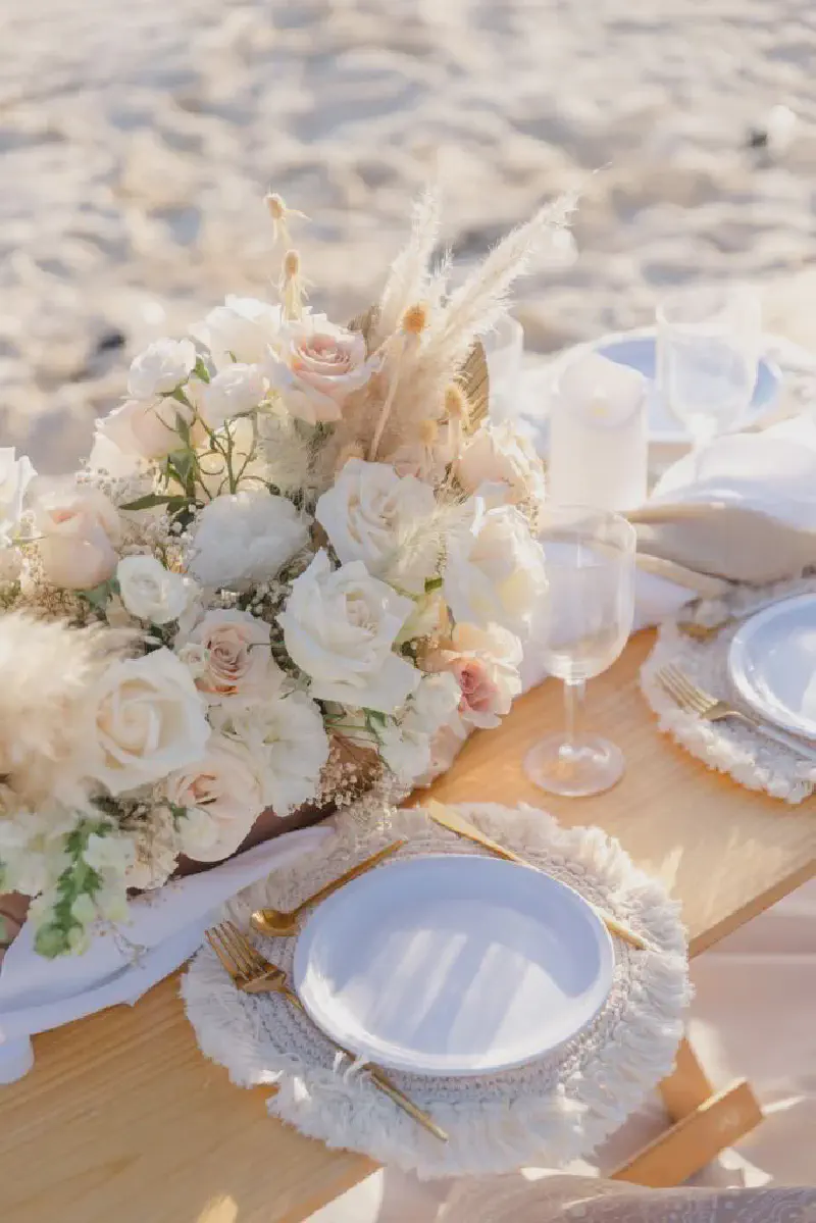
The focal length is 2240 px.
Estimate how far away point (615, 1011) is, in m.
1.501
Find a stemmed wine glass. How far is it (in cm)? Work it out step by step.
Pixel: (582, 638)
Opposite edges: (572, 797), (593, 510)
Size in the image = √((593 − 572)² + (797 − 510)²) = 288 px
True size ≈ 21.2 cm
Distance = focal length × true size ÷ size in the image = 2240 × 21.2 ÷ 288 = 164.9 cm
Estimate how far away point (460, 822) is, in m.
1.656
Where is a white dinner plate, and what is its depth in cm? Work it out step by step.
Pixel: (453, 965)
Opposite edges: (296, 968), (612, 960)
Size in the image = √((612 − 296)² + (968 − 960)²) = 316 px
True size ≈ 21.5 cm
Distance = focal length × true size ÷ size in the image = 2240 × 21.5 ÷ 316 = 152.4 cm
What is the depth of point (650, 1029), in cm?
148.7
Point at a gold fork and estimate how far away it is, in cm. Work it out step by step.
Pixel: (275, 982)
Opposite edges: (207, 931), (447, 1138)
Size in the image = √((447 − 207)² + (1138 − 931)²) = 317 px
True size ≈ 21.8 cm
Distance = focal length × true size ÷ size in the image = 2240 × 21.8 ÷ 317 = 154.0 cm
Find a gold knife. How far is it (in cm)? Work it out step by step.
Pixel: (501, 850)
Opposite edges: (424, 804), (652, 951)
Size in the image = √((652 − 424)² + (951 − 804)²) = 271 px
True size ≈ 19.9 cm
Distance = focal length × true size ÷ size in the image = 2240 × 19.9 ÷ 271 = 164.5 cm
